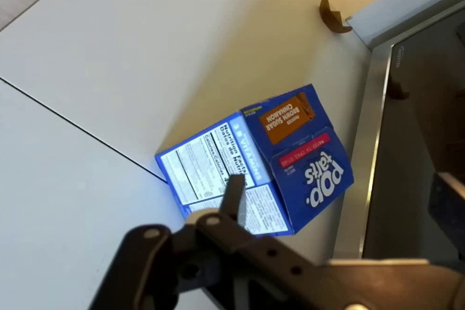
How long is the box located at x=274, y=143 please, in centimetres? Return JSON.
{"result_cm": 16.1}

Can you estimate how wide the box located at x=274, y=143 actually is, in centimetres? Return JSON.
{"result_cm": 9.2}

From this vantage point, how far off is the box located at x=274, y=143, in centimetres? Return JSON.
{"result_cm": 24.7}

